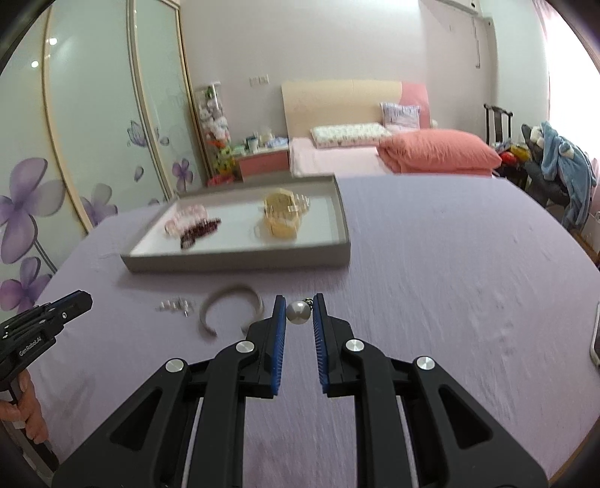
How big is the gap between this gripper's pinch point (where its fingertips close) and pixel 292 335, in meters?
0.082

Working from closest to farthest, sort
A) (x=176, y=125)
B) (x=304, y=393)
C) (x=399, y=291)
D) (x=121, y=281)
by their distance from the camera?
(x=304, y=393) < (x=399, y=291) < (x=121, y=281) < (x=176, y=125)

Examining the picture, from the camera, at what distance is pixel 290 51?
1621 mm

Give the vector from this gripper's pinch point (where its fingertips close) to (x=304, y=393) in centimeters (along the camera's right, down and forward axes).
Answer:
(0.3, 7.9, 2.3)

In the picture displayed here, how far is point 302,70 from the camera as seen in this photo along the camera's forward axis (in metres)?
1.741

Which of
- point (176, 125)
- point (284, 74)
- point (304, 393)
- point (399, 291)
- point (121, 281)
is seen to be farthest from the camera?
point (284, 74)

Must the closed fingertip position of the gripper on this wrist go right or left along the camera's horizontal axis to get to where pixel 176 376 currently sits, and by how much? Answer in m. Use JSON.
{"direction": "left", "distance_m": 0.038}

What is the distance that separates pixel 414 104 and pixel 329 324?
254.8cm

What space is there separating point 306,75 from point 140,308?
7.525ft

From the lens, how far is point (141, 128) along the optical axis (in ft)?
3.732

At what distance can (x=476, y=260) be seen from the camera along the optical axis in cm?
23.4

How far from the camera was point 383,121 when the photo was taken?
6.315ft

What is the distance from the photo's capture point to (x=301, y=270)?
0.865 ft

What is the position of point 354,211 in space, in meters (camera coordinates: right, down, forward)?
(0.087, -0.051, 0.357)

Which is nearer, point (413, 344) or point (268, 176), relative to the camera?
point (413, 344)

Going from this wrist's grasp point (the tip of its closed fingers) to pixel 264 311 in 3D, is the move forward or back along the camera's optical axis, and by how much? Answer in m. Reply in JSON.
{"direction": "forward", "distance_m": 0.093}

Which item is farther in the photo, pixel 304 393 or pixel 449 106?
pixel 449 106

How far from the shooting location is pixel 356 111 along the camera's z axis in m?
1.924

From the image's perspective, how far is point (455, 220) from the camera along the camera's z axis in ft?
1.009

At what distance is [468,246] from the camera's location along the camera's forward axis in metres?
0.256

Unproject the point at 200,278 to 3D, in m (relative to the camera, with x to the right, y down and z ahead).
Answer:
(-0.124, 0.044, 0.270)

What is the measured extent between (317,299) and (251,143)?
2.114 metres

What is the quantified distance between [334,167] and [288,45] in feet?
4.716

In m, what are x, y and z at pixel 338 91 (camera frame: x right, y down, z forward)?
(0.369, -1.431, 1.827)

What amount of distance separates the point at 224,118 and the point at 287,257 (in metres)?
2.114

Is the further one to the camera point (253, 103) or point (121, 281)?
point (253, 103)

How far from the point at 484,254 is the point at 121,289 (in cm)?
51.9
